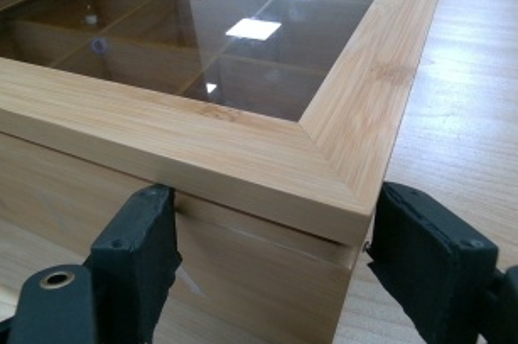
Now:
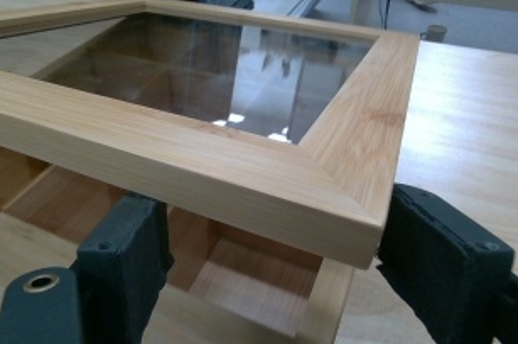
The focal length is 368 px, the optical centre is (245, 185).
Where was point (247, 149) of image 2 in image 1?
moved
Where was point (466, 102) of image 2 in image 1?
[502, 31]
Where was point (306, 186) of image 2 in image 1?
moved
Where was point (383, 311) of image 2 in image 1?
hidden
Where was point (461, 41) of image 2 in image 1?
hidden
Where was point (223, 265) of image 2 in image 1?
hidden
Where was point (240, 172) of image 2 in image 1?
moved
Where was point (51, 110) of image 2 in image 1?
moved
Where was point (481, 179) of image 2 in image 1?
out of view
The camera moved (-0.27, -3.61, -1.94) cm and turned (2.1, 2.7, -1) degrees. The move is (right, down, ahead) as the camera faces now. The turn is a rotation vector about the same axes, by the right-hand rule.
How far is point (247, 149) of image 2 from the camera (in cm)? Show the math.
Same point in image 1: it moved, so can't triangulate
Depth by eye: about 8.3 cm
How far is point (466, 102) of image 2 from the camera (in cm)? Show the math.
Same point in image 1: (502, 31)
Lens distortion: small
With the camera's turn undone = (502, 31) rotated by (-2.1, -2.7, 1) degrees = (476, 55)
Parallax in y = 55 - 102 = -47 px
Pixels from centre = 55 - 185 = -130 px
Depth = (focal length * move down - pixels from centre * move ahead) / parallax = (368 * (-3.61) - (-130) * (-1.94)) / (-47) = (-1328.48 - 252.2) / (-47) = -1580.68 / (-47) = 33.6 cm
